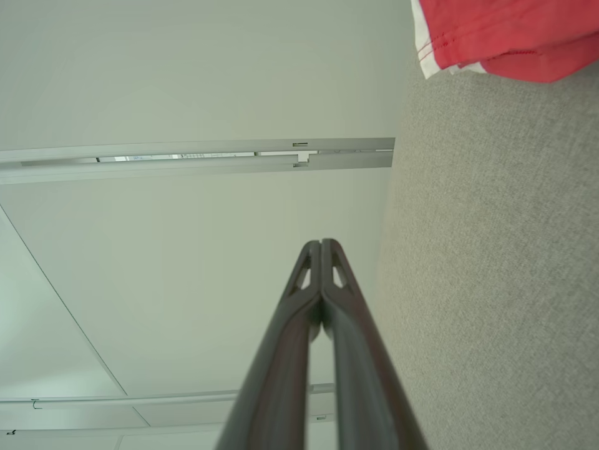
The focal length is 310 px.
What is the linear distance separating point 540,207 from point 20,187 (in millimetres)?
980

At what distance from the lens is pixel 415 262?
314 mm

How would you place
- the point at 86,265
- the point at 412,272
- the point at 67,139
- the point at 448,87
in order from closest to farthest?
the point at 448,87, the point at 412,272, the point at 67,139, the point at 86,265

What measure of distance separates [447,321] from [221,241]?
0.68m

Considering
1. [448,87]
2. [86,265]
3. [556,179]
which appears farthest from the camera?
[86,265]

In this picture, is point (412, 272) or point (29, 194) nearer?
point (412, 272)

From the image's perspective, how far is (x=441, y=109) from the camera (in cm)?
25.5

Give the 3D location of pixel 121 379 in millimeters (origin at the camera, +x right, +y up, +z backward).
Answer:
(-660, -575, -1158)

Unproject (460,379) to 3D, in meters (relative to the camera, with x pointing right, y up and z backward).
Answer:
(0.125, -0.120, -0.231)

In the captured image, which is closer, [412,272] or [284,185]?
[412,272]

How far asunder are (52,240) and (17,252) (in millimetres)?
110

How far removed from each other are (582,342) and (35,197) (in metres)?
0.99

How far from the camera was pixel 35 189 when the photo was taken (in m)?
0.74

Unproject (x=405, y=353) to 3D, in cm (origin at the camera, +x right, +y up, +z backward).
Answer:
(12.2, -14.8, -34.9)

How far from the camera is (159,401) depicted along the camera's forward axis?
122.7 cm

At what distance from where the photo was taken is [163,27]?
1.908 feet

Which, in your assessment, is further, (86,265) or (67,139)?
(86,265)

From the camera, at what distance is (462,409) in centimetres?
23.1

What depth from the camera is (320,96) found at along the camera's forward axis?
0.67m

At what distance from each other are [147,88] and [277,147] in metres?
0.29

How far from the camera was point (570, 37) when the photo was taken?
0.09 meters

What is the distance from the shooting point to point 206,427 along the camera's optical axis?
129.6 centimetres

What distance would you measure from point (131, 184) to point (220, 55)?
36.4cm
